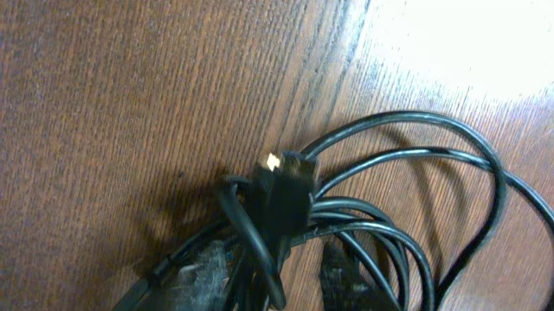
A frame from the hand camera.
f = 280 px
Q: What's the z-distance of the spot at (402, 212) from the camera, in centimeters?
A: 15.5 centimeters
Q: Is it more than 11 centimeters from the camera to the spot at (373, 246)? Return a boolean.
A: True
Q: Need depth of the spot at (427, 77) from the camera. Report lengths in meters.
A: 0.144 meters
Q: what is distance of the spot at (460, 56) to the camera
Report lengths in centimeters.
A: 14.6 centimeters
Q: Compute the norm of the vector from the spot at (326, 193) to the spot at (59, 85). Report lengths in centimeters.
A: 12.5 centimeters
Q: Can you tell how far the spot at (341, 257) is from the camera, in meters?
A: 0.079 meters
